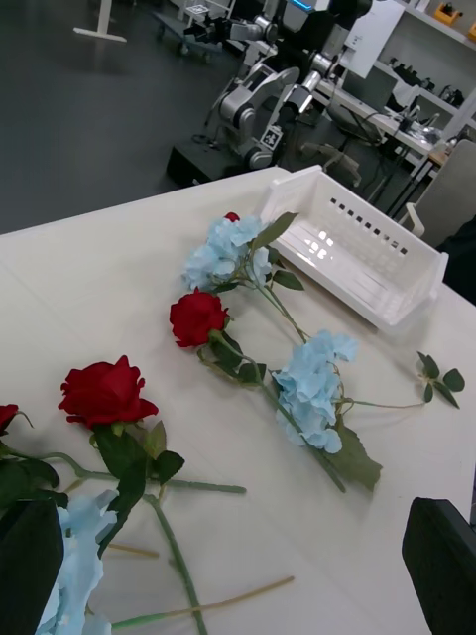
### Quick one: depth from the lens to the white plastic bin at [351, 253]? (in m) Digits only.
0.925

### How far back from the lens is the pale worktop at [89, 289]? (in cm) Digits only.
52.7

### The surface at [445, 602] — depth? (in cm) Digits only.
8.5

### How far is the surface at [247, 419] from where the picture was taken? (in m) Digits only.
0.487

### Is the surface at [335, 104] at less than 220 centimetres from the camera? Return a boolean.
false

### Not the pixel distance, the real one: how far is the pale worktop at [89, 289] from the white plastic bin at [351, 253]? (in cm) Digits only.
62.9

